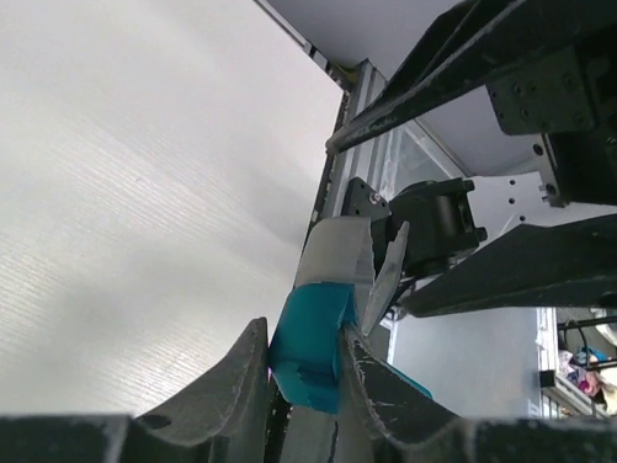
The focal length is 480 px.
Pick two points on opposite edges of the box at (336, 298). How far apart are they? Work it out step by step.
True span ≈ 6.2 cm
Edges: (293, 402), (369, 222)
Apparent span = √((369 − 293)² + (402 − 222)²) = 195 px
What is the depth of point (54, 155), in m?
0.349
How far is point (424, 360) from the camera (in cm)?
59.2
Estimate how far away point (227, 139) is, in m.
0.469
